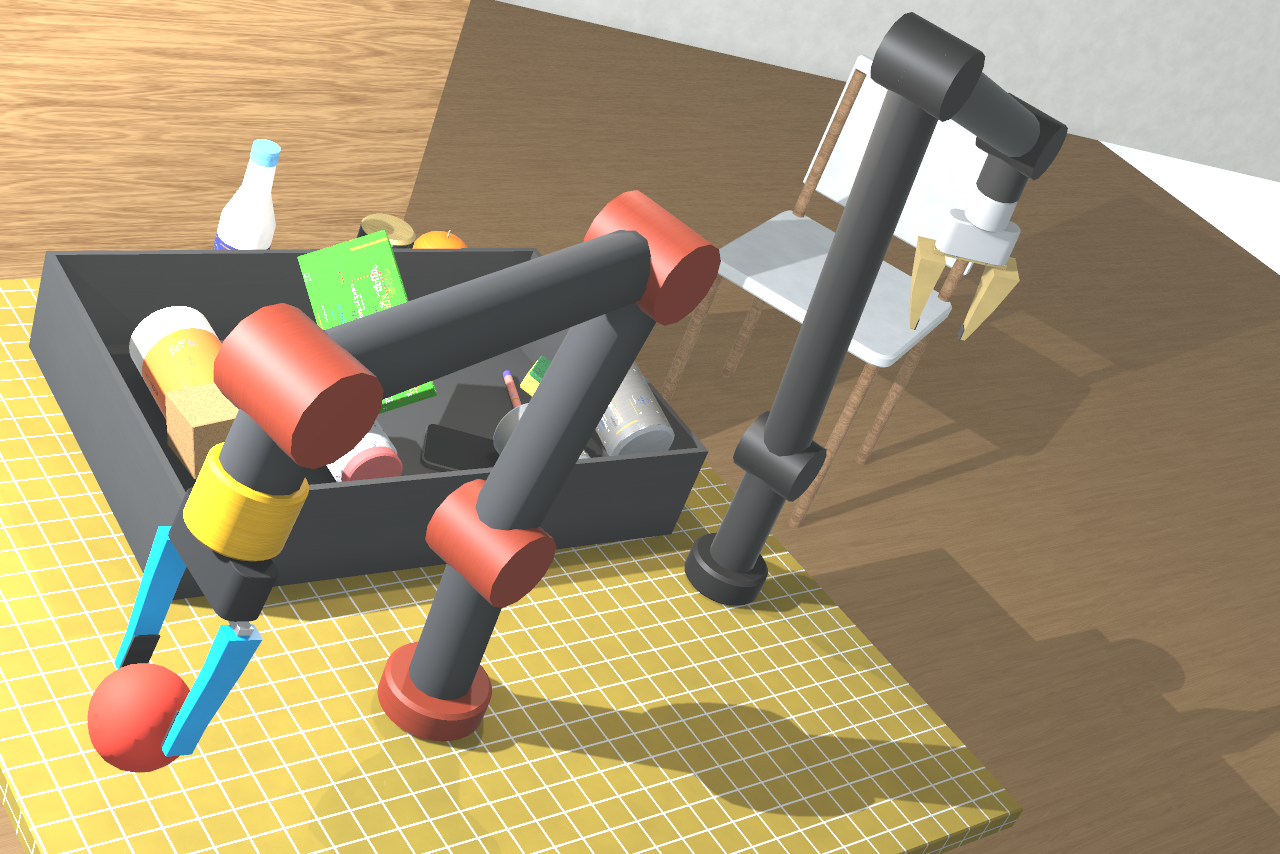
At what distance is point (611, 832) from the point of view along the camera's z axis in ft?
5.133

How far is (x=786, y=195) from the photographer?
5.162 meters

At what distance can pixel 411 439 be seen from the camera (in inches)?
76.33

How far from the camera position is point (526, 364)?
2.146 meters

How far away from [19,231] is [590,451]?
0.813 metres

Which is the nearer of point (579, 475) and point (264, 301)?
point (579, 475)

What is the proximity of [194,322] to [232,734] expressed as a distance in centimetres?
50.3

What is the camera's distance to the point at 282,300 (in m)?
1.978

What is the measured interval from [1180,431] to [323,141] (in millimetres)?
3059

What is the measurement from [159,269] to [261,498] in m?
0.774

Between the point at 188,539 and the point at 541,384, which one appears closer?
the point at 188,539

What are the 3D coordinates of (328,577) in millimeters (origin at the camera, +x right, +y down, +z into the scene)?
(-304, 147, 1707)

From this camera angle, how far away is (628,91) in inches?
212.42

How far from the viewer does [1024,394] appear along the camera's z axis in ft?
15.210

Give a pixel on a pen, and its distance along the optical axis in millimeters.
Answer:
[511,388], 2074 millimeters

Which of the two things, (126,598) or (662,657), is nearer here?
(126,598)

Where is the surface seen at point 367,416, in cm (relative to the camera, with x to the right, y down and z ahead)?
(-18.3, -0.7, 117.2)

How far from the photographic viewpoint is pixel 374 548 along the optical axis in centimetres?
171.6
